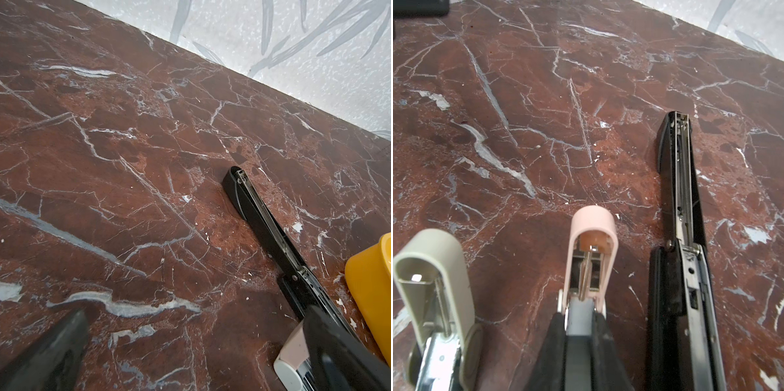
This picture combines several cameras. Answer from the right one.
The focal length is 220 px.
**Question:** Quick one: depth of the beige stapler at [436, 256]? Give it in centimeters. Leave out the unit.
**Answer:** 8.4

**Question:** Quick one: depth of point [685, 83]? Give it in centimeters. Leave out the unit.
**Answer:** 32.2

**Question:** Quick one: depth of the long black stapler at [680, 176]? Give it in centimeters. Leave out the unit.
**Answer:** 18.6

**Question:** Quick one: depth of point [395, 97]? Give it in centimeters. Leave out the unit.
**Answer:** 23.0

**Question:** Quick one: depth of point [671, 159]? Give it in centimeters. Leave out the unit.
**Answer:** 20.0

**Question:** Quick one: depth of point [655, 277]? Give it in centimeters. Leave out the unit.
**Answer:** 15.6

